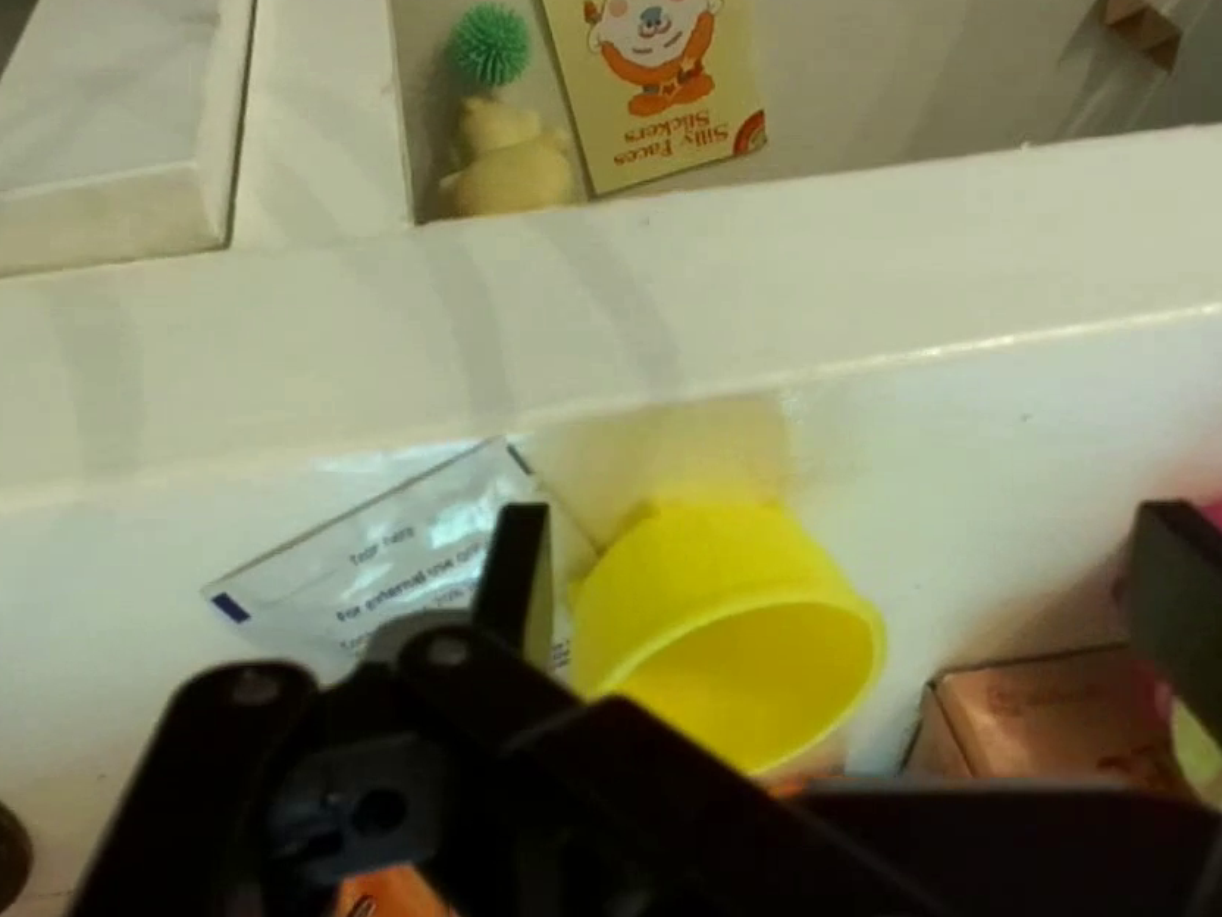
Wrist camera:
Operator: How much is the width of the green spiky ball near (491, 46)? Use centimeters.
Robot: about 4.0 cm
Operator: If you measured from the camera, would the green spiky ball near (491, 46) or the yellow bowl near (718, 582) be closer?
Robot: the yellow bowl
